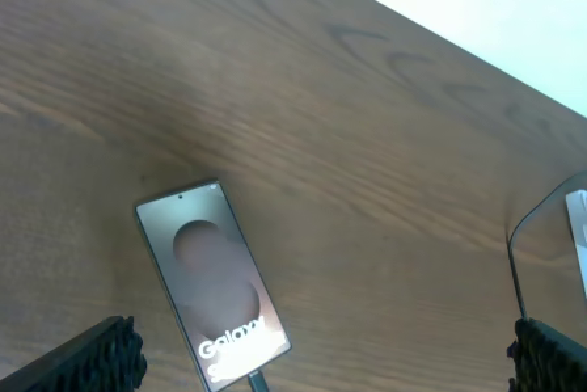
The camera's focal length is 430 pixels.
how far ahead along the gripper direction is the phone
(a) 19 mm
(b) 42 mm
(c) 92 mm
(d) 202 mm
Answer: d
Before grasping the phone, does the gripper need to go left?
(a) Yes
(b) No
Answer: a
